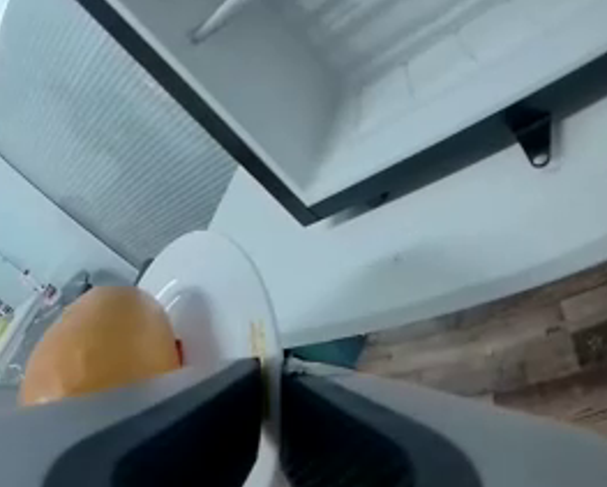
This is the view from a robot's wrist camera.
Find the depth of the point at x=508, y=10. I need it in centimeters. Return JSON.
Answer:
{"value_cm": 26.6}
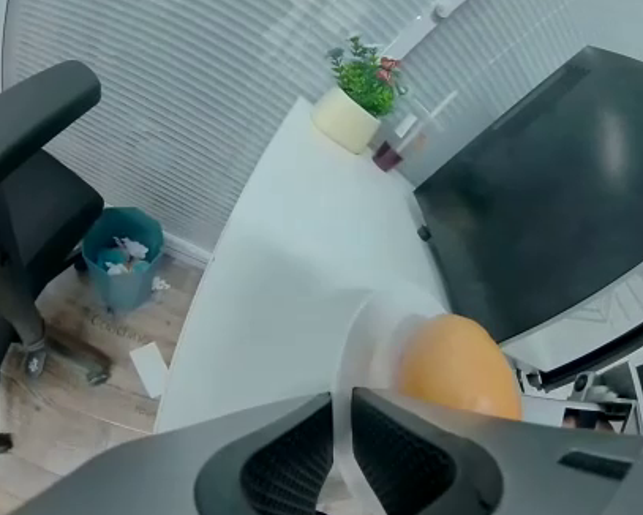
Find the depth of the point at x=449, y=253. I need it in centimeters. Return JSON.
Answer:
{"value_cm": 32.0}
